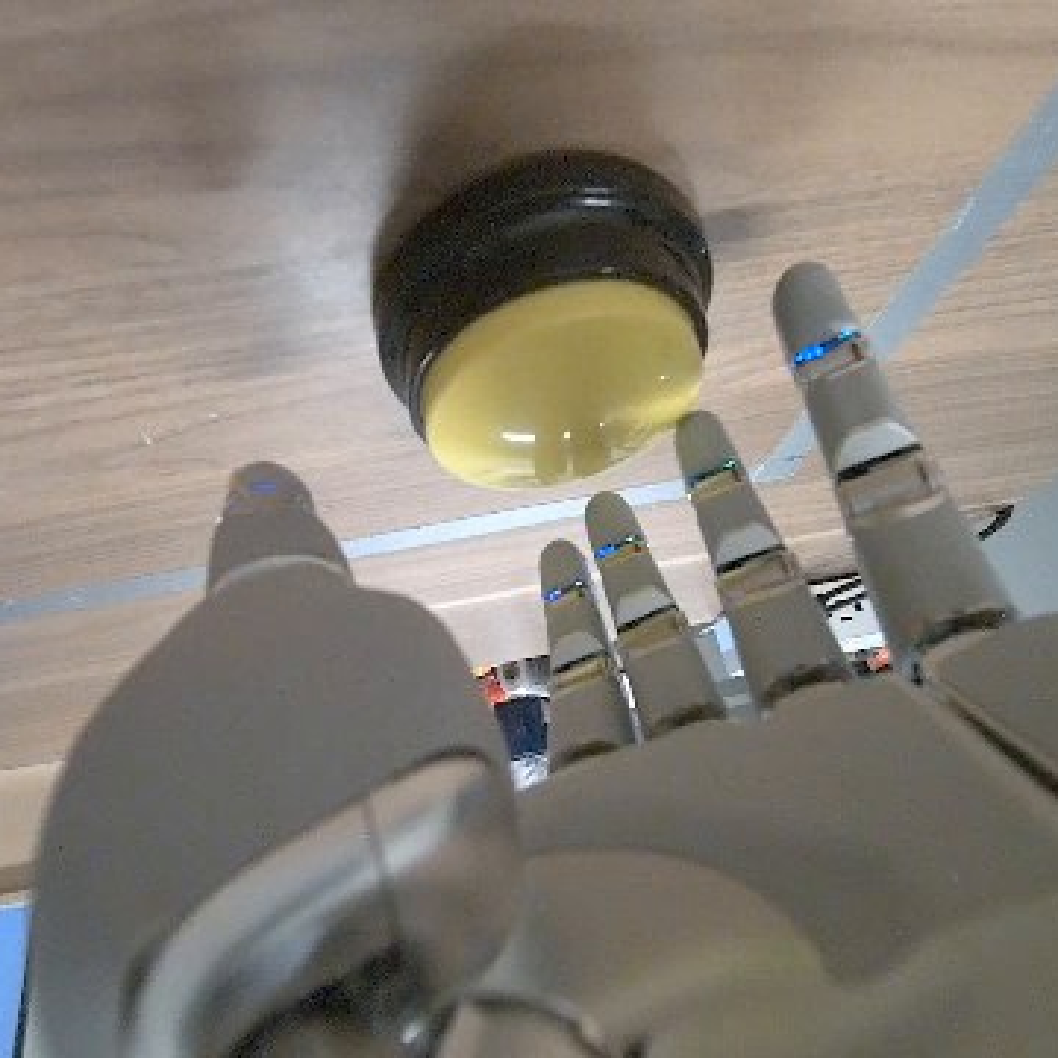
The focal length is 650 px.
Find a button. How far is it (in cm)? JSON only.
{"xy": [548, 327], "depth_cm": 13.7}
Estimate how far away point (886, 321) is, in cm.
21.4
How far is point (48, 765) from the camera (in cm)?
57.7
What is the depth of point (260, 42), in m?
0.107
